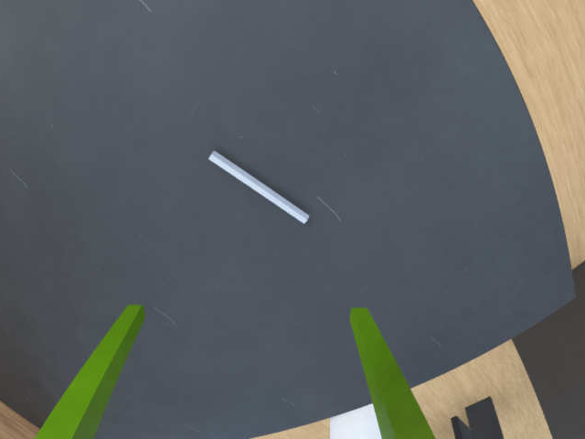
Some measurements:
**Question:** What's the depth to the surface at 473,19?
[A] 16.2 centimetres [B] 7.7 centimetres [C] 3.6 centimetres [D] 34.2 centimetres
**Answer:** A

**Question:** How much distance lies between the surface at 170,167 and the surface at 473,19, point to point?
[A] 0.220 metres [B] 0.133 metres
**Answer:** A

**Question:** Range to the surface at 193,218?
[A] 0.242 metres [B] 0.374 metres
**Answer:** A

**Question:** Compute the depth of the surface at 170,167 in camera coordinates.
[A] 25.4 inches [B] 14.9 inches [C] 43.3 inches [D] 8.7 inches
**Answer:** D

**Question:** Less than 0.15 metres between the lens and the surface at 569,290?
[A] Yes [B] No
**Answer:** B

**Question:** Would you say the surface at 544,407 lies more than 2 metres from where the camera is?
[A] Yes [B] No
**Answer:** B

